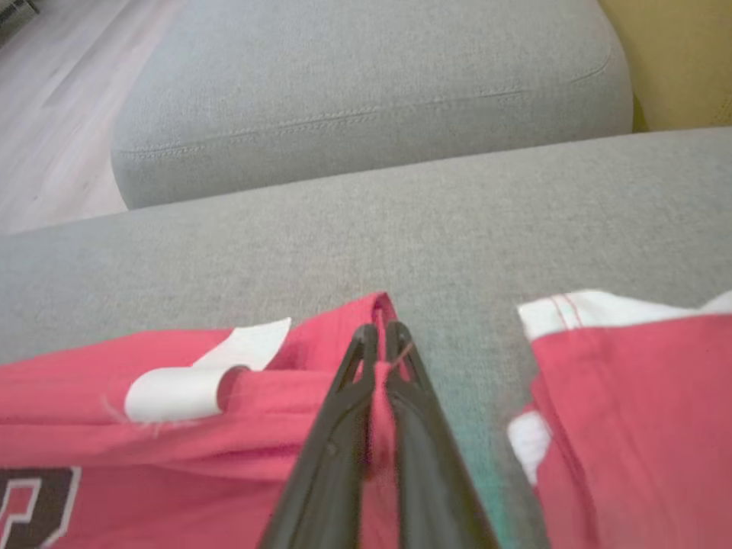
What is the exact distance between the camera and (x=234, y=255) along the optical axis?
8.79 inches

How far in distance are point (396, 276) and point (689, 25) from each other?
37.1cm

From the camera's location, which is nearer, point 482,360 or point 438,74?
point 482,360

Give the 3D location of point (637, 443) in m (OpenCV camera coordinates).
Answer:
(0.070, 0.043, 0.090)

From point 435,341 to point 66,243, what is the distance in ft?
0.928

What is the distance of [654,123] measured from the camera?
385 mm

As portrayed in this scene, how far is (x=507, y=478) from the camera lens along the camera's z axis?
12.3cm

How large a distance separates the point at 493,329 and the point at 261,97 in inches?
12.99

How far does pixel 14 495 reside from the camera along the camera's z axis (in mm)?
149

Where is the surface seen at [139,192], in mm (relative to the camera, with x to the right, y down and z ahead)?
(-247, -89, 421)

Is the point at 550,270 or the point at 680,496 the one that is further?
the point at 550,270

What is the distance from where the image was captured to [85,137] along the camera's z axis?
3.885 ft

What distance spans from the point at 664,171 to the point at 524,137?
15.0 cm

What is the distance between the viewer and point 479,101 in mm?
336

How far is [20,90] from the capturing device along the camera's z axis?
1553 millimetres

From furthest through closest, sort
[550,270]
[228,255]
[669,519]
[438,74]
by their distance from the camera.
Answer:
[438,74] > [228,255] > [550,270] > [669,519]

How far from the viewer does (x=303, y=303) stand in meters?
0.186

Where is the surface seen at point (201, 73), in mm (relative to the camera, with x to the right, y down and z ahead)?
(-172, -210, 410)

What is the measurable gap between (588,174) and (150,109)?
42.1cm

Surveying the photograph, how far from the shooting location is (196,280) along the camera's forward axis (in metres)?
0.214

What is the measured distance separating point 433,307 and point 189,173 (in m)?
0.333

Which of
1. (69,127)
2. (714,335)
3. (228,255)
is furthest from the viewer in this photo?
(69,127)
